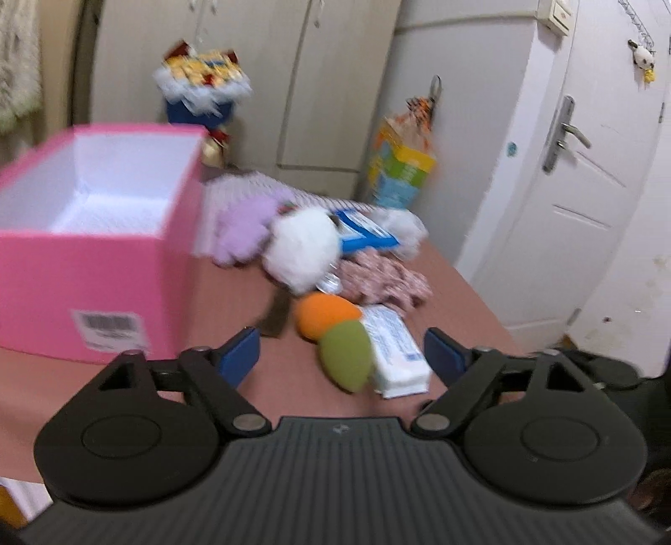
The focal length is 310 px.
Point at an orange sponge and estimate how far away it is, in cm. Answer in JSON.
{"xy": [320, 311], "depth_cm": 24.5}
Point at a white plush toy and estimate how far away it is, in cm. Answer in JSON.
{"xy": [301, 252], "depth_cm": 28.0}
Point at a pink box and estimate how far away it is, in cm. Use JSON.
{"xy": [101, 208], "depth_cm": 33.3}
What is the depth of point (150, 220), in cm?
34.3
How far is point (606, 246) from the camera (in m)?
0.979
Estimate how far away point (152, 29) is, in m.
0.650
